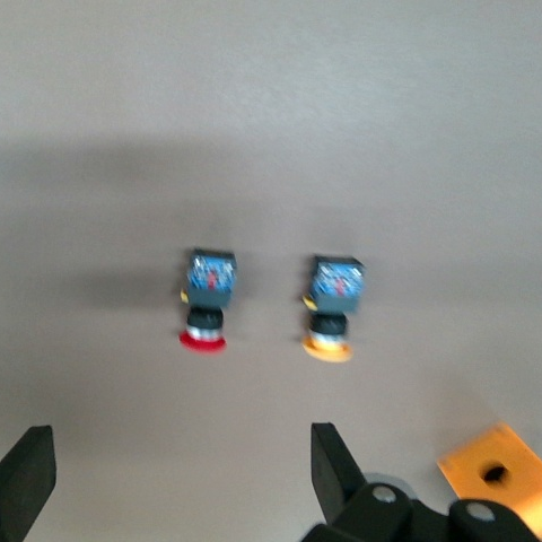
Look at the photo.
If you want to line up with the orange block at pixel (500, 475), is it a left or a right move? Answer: Right
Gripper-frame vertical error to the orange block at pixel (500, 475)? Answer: 13.1 cm down
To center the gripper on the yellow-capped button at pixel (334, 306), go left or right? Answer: Right
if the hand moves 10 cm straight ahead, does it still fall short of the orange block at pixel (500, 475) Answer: Yep
